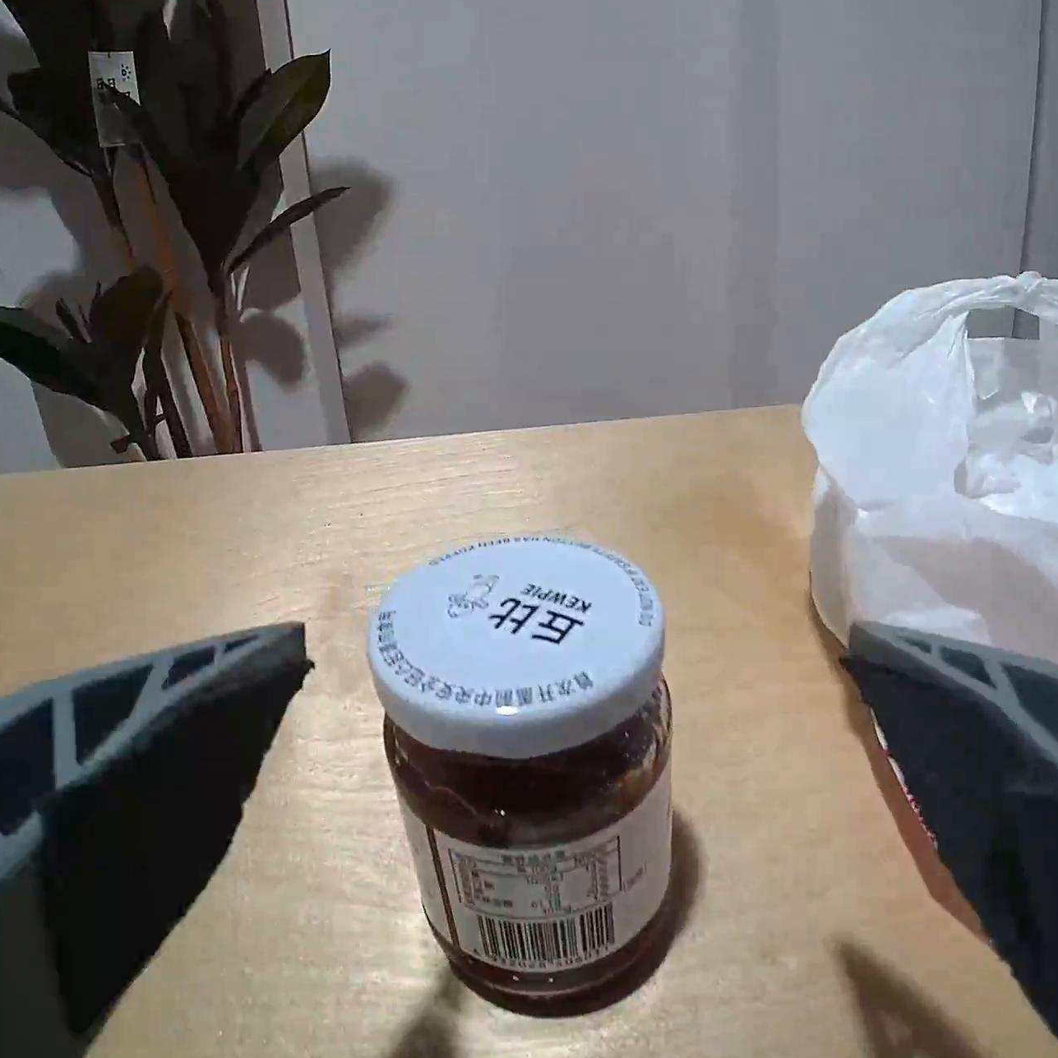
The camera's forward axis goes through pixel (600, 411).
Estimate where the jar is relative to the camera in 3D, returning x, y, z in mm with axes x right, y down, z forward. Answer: (-13, 42, 138)
